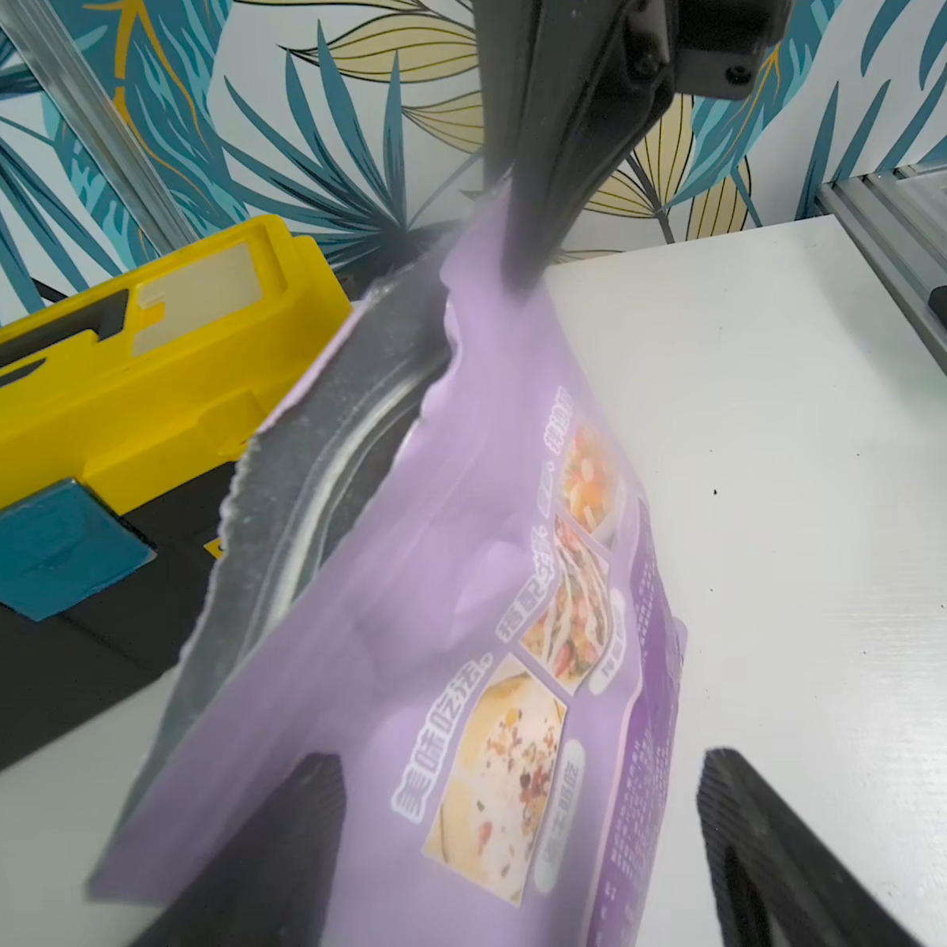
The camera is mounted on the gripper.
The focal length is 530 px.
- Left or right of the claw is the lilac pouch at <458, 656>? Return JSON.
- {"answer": "left"}
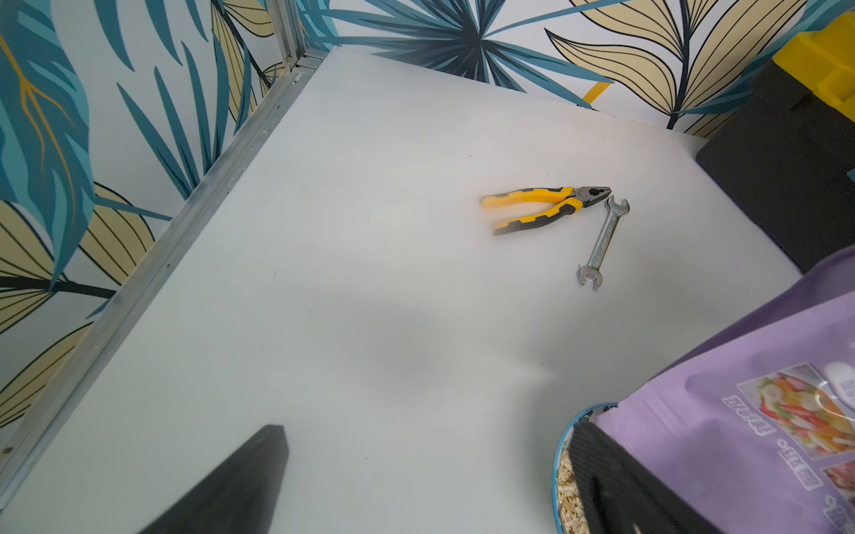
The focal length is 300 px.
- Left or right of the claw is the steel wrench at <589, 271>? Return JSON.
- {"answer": "right"}
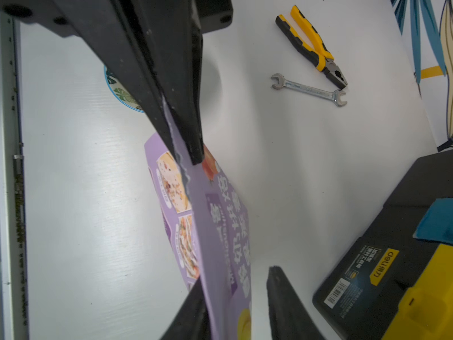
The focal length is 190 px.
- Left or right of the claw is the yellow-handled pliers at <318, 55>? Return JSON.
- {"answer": "right"}
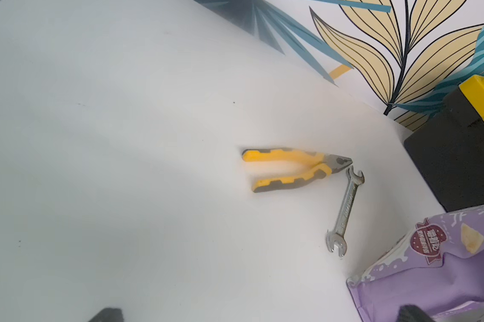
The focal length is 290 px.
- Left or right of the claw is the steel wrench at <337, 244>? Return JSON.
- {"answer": "right"}
